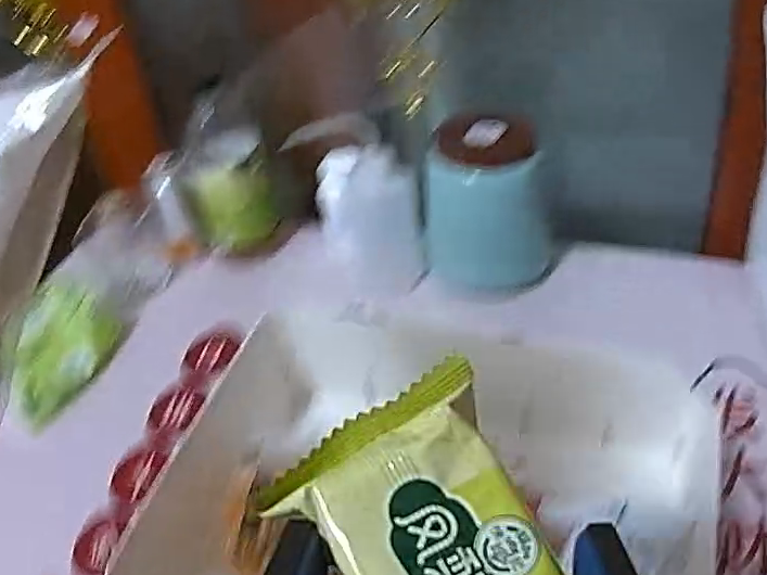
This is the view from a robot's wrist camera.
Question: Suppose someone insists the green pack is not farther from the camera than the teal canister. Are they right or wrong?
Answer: right

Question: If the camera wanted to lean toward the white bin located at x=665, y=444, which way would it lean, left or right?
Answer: right

